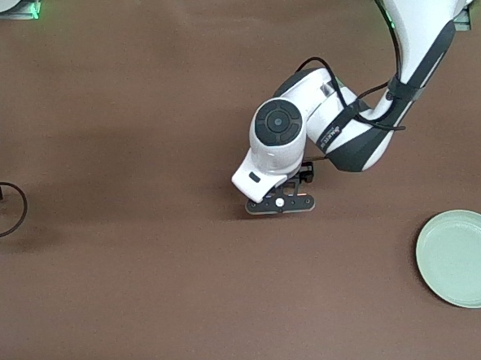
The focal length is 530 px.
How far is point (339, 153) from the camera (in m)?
0.792
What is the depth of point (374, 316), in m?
1.030
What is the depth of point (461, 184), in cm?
112.1
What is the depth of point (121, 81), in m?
1.200
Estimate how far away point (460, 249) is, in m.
1.073
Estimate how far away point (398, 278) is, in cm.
105.9
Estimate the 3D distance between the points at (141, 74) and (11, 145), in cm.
32.6
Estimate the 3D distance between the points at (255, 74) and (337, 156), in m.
0.477
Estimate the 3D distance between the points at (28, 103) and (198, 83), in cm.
38.1
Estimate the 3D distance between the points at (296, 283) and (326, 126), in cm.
38.0
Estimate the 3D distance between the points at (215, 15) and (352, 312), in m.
0.740
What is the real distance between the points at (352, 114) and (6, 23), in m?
0.887
